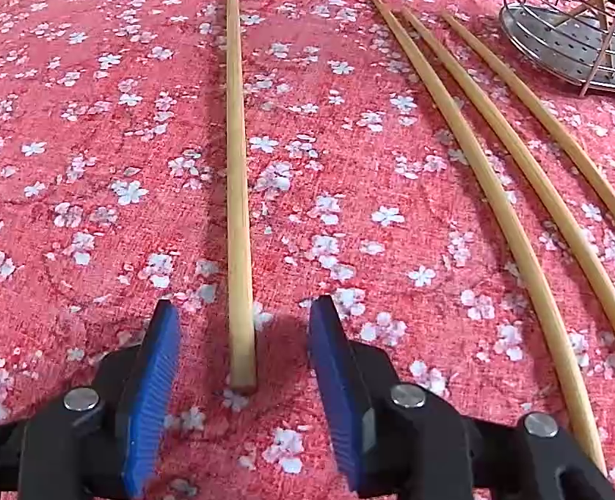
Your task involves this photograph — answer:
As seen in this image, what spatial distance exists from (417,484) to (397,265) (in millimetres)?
91

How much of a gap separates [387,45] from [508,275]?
13.8 cm

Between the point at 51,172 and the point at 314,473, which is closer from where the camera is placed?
the point at 314,473

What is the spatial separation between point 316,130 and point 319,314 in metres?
0.091

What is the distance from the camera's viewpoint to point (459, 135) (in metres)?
0.178

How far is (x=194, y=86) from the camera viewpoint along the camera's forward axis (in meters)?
0.186

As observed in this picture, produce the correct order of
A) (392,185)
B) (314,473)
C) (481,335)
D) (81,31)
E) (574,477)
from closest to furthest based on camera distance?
(574,477)
(314,473)
(481,335)
(392,185)
(81,31)

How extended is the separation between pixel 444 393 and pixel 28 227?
0.482ft

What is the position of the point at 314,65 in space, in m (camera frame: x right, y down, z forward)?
(0.005, -0.086, 0.201)

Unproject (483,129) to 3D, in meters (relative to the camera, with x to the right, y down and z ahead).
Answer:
(0.080, -0.051, 0.187)

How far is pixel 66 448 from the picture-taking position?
6.1 centimetres

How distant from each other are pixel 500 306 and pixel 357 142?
83 millimetres

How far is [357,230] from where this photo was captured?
0.496 feet

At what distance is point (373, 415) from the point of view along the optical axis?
0.079m

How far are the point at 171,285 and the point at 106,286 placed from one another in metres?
0.021

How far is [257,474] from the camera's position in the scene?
107 mm

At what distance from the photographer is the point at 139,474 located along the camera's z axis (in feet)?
0.219

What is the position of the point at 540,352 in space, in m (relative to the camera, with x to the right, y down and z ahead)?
(0.077, 0.035, 0.132)

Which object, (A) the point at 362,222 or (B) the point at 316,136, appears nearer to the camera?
(A) the point at 362,222

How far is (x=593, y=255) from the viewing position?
148 millimetres

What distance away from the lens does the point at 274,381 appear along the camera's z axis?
4.79 inches

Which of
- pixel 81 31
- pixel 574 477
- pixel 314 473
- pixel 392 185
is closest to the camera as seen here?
pixel 574 477

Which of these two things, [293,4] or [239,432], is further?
[293,4]
